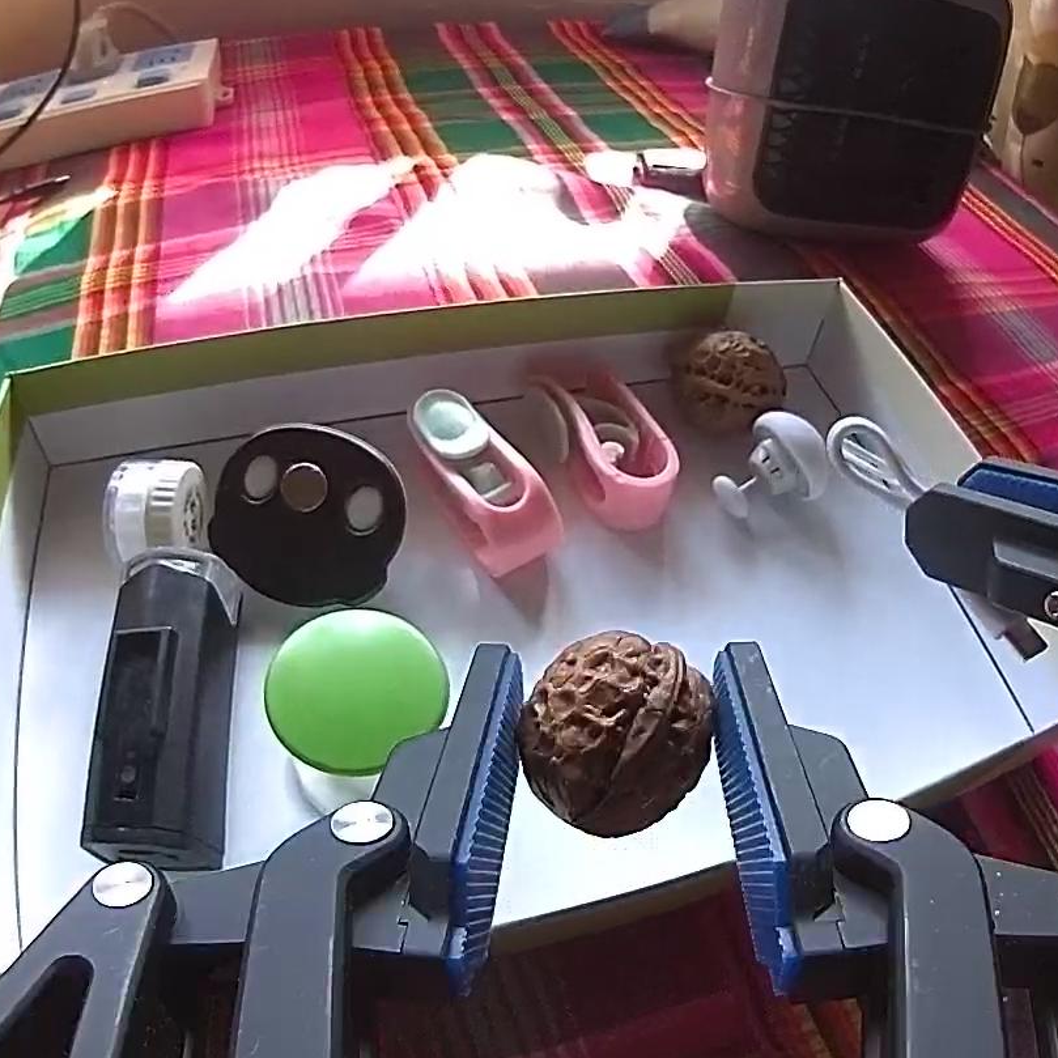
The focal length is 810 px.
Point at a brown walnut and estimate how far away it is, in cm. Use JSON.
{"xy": [617, 739], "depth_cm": 10.4}
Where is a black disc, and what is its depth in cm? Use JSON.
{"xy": [310, 510], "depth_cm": 17.1}
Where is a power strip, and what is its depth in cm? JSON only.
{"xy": [9, 110], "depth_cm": 29.3}
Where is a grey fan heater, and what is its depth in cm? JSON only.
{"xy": [859, 79], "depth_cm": 26.4}
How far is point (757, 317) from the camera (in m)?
0.24
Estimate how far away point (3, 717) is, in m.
0.13
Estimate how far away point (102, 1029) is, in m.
0.04
